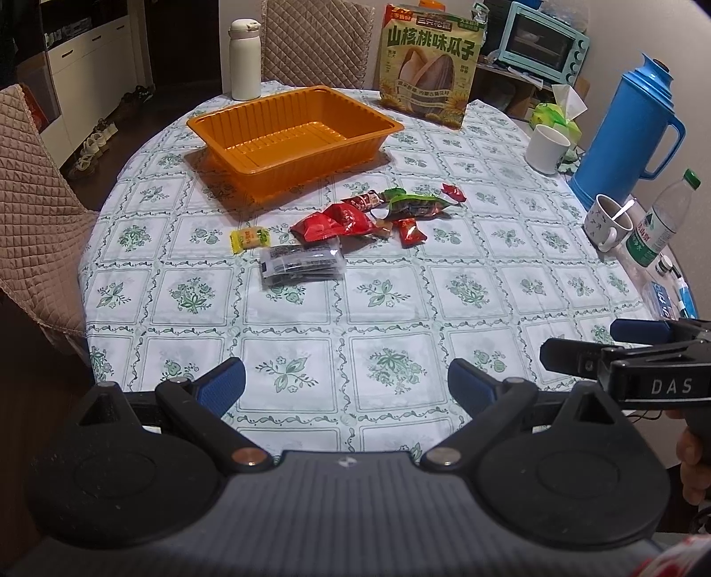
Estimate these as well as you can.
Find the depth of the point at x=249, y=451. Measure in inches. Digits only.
2.4
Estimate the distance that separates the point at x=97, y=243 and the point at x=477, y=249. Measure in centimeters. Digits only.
50.2
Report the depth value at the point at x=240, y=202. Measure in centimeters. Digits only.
41.1
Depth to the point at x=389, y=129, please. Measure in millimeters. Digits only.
449
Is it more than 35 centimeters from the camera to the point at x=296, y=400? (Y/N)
N
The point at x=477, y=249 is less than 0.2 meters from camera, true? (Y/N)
N
